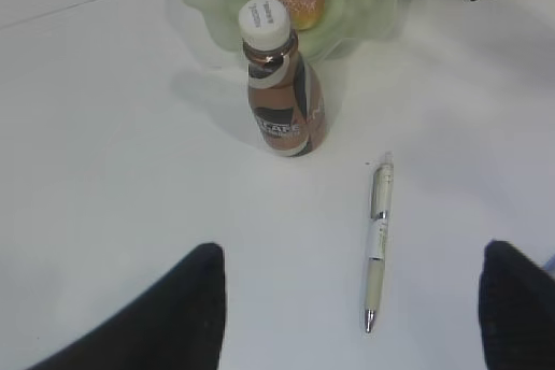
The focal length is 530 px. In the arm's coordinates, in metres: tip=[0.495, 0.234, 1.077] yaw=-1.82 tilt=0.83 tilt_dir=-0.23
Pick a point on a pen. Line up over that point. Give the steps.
Pen: pixel (381, 195)
Where the gripper would land: (355, 365)
Offset right in the picture ≈ 0.022 m
Offset up in the picture ≈ 0.129 m
Picture right, in the arm's axes = (cos(yaw), sin(yaw)) = (cos(-1.82), sin(-1.82)) = (-0.247, -0.969)
Picture up, in the arm's axes = (-sin(yaw), cos(yaw)) = (0.969, -0.247)
Move = offset right * picture right + offset up * picture up = 0.022 * (-0.247, -0.969) + 0.129 * (0.969, -0.247) = (0.120, -0.053) m
Target = tip + move = (0.495, 0.234) + (0.120, -0.053) = (0.615, 0.181) m
Distance to move = sqrt(0.120^2 + (-0.053)^2) = 0.131 m
Lined up to begin with (within 0.02 m)? 0.131 >= 0.02, so no
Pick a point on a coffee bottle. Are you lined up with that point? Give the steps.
Coffee bottle: pixel (285, 96)
Where the gripper would land: (355, 365)
Offset right in the picture ≈ -0.049 m
Offset up in the picture ≈ 0.174 m
Picture right, in the arm's axes = (cos(yaw), sin(yaw)) = (cos(-1.82), sin(-1.82)) = (-0.247, -0.969)
Picture up, in the arm's axes = (-sin(yaw), cos(yaw)) = (0.969, -0.247)
Move = offset right * picture right + offset up * picture up = -0.049 * (-0.247, -0.969) + 0.174 * (0.969, -0.247) = (0.181, 0.005) m
Target = tip + move = (0.495, 0.234) + (0.181, 0.005) = (0.676, 0.239) m
Distance to move = sqrt(0.181^2 + 0.005^2) = 0.181 m
Lined up (within 0.02 m)? 0.181 >= 0.02, so no
